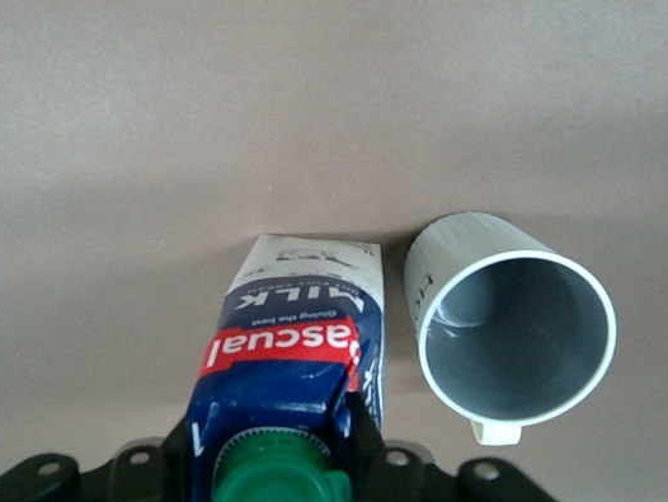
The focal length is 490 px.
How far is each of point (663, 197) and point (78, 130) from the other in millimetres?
347

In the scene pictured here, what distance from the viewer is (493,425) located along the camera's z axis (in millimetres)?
225

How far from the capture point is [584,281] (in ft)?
0.679

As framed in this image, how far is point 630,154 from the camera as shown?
283 mm

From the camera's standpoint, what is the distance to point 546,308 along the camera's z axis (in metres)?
0.264

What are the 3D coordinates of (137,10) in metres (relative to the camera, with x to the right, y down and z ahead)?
(-0.111, -0.136, 0.271)

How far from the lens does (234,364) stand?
13.9 cm

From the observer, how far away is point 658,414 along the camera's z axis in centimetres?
32.8

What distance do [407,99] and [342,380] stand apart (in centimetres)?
19.0

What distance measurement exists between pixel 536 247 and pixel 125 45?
246 millimetres

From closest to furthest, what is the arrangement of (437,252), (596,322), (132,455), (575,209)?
(132,455), (596,322), (437,252), (575,209)

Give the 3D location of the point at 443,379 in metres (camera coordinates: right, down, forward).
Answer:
(0.052, 0.061, 0.236)

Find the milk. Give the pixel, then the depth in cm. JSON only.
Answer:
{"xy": [297, 334], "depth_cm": 15.3}

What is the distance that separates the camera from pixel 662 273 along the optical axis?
30.1 cm

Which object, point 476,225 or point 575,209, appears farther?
point 575,209

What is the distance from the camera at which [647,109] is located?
0.276 metres

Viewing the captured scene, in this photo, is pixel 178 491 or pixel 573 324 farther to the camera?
pixel 573 324

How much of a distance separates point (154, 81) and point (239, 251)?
112 millimetres
